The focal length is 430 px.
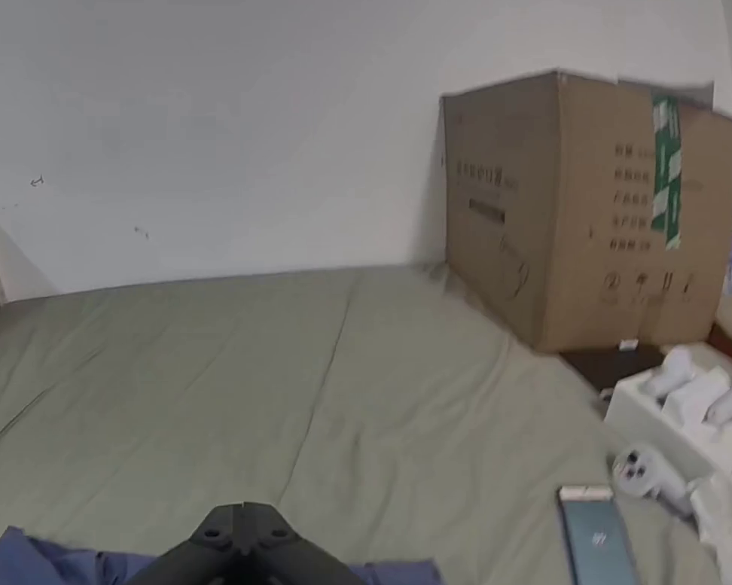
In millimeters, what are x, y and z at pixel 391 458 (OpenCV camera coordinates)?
(38, 203, 509)

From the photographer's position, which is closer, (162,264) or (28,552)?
(28,552)

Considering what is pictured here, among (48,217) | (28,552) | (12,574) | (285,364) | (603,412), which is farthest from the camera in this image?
(48,217)

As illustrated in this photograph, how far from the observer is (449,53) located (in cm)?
113.7

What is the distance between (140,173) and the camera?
1100mm

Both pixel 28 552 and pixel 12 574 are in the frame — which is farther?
pixel 28 552

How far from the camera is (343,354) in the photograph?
29.76 inches

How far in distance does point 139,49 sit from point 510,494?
1328mm

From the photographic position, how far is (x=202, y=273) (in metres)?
1.230

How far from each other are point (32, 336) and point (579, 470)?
45.16 inches

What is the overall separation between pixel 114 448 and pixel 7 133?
117.0 cm

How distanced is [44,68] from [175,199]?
0.614 metres

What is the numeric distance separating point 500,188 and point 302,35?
67.0 centimetres

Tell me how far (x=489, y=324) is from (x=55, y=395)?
2.827ft

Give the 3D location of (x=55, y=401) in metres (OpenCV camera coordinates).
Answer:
(-0.516, 0.182, 0.568)

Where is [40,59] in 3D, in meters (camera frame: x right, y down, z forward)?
(-0.914, -0.758, 0.912)

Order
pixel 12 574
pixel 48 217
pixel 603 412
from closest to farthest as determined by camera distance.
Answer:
pixel 12 574 → pixel 603 412 → pixel 48 217

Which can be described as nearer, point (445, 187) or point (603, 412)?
point (603, 412)

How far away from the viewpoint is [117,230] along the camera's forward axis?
113.8 centimetres

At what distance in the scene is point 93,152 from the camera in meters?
1.049

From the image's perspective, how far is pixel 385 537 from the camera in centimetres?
39.5

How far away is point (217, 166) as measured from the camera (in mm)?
1138

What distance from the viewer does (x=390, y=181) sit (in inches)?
48.75
